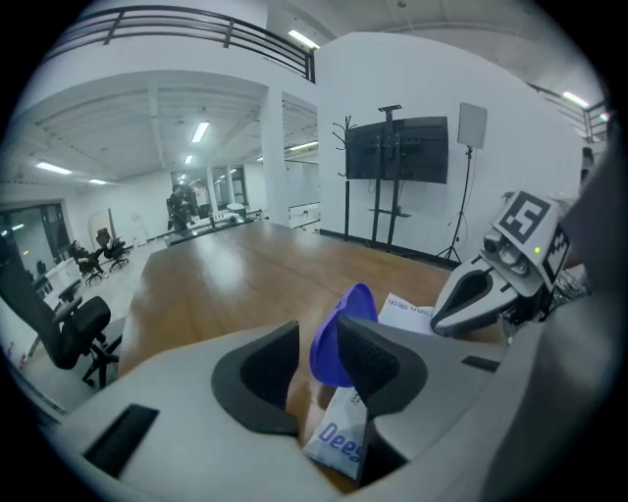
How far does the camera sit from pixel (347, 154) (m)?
1.58 m
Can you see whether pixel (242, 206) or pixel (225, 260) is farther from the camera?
Pixel (242, 206)
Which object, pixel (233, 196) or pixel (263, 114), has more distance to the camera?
Pixel (233, 196)
